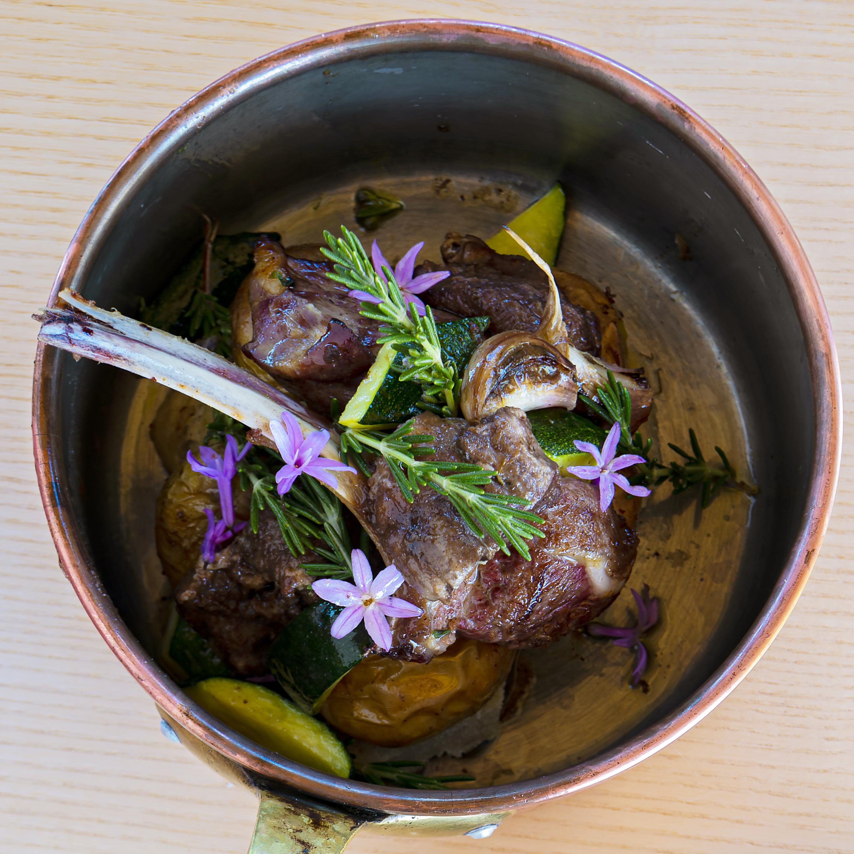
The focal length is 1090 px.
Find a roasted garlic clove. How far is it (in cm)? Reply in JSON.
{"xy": [516, 376], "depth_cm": 24.1}
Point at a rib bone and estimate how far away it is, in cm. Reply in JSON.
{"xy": [185, 374], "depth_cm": 23.2}
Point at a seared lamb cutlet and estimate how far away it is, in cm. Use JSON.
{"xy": [394, 522], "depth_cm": 23.7}
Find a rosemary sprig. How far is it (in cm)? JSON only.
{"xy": [447, 484], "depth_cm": 22.4}
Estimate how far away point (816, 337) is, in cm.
24.2
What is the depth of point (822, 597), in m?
0.299
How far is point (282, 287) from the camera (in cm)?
25.5
